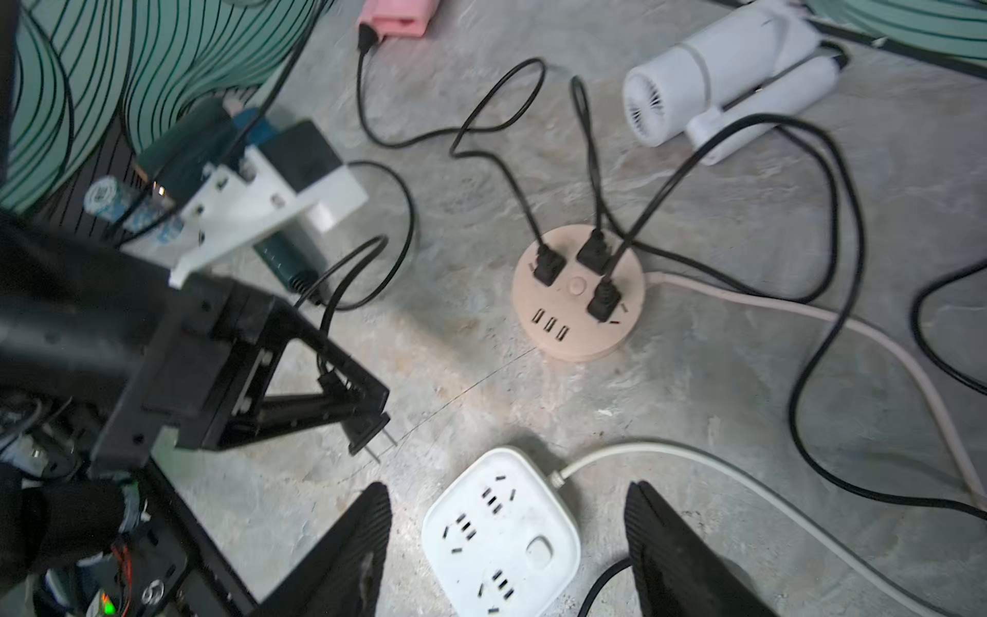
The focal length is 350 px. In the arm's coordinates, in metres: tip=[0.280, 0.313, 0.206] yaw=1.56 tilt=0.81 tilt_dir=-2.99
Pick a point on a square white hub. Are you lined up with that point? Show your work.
Square white hub: at (498, 528)
Spot straight below the gripper: (544, 459)
Gap right in the image ≈ -0.032 m
Gap up in the image ≈ -0.042 m
Image right, in the arm's axes = (cos(yaw), sin(yaw)) = (cos(1.56), sin(1.56)) = (0.011, 1.000)
Image up, in the arm's axes = (-sin(yaw), cos(yaw)) = (-1.000, 0.011)
Move = gap right * image right + gap up * image up = -0.032 * (0.011, 1.000) + (-0.042) * (-1.000, 0.011) = (0.042, -0.032) m
Goal = tip + move = (0.280, 0.313) + (0.042, -0.032) = (0.322, 0.281) m
Distance to move = sqrt(0.042^2 + (-0.032)^2) = 0.053 m
Lined up (within 0.02 m)? 0.053 >= 0.02, so no
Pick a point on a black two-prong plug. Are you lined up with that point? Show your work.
Black two-prong plug: at (550, 264)
Spot straight below the gripper: (544, 459)
Gap right in the image ≈ 0.012 m
Gap up in the image ≈ 0.136 m
Image right, in the arm's axes = (cos(yaw), sin(yaw)) = (cos(1.56), sin(1.56)) = (0.011, 1.000)
Image up, in the arm's axes = (-sin(yaw), cos(yaw)) = (-1.000, 0.011)
Move = gap right * image right + gap up * image up = 0.012 * (0.011, 1.000) + 0.136 * (-1.000, 0.011) = (-0.136, 0.013) m
Goal = tip + move = (0.280, 0.313) + (-0.136, 0.013) = (0.144, 0.326) m
Distance to move = sqrt((-0.136)^2 + 0.013^2) = 0.137 m
Lined up (within 0.02 m)? 0.137 >= 0.02, so no
